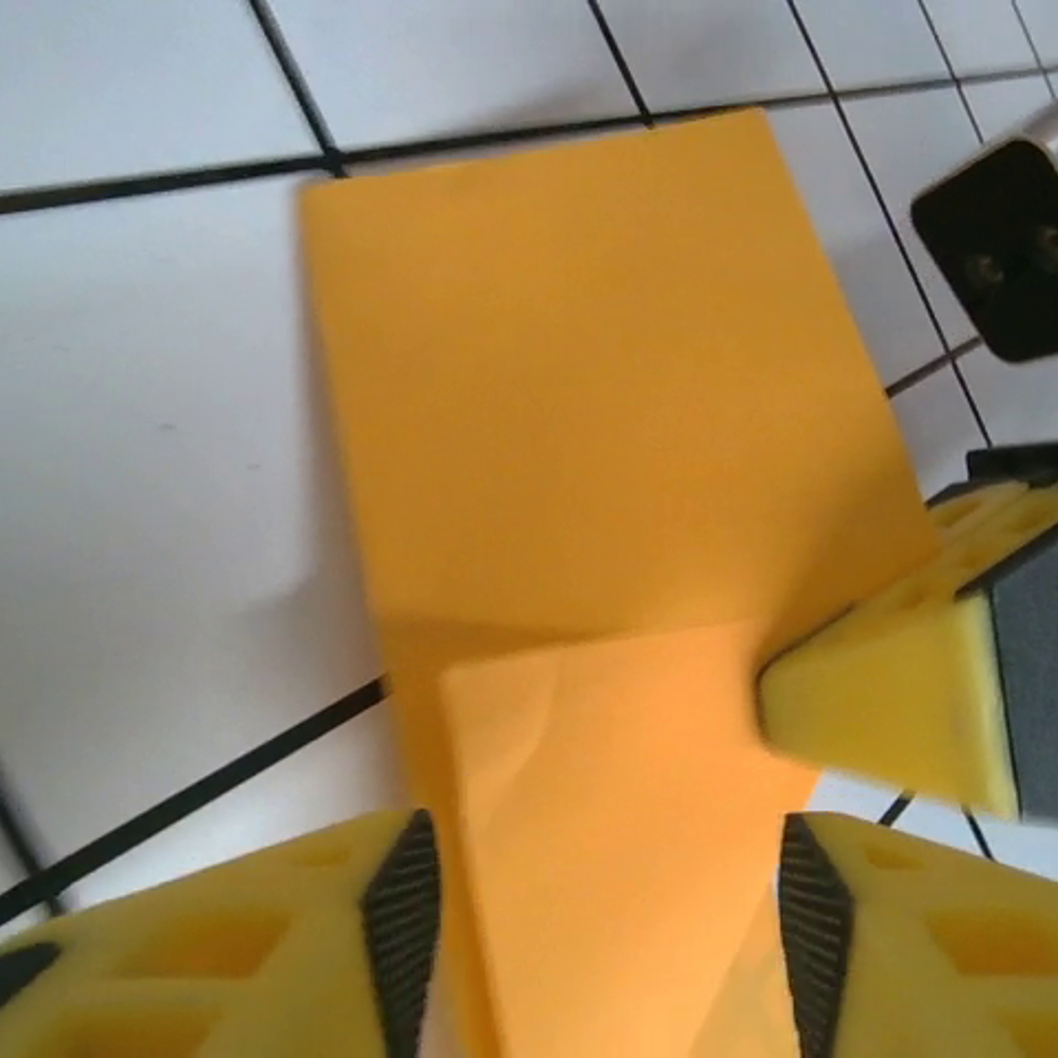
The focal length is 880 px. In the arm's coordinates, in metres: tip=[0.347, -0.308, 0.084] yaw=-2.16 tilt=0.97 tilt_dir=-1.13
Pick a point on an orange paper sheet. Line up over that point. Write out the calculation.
Orange paper sheet: pixel (627, 463)
Going straight down, the gripper lands at: (348, 840)
Gap right in the picture ≈ 0.031 m
Gap up in the picture ≈ 0.065 m
Picture right, in the arm's axes = (cos(yaw), sin(yaw)) = (cos(-2.16), sin(-2.16)) = (-0.556, -0.831)
Picture up, in the arm's axes = (-sin(yaw), cos(yaw)) = (0.831, -0.556)
Move = gap right × picture right + gap up × picture up = 0.031 × (-0.556, -0.831) + 0.065 × (0.831, -0.556) = (0.037, -0.062) m
Target = tip + move = (0.347, -0.308) + (0.037, -0.062) = (0.384, -0.370) m
Distance to move = √(0.037² + (-0.062)²) = 0.072 m
Lined up already (within 0.02 m)? 0.072 ≥ 0.02, so no
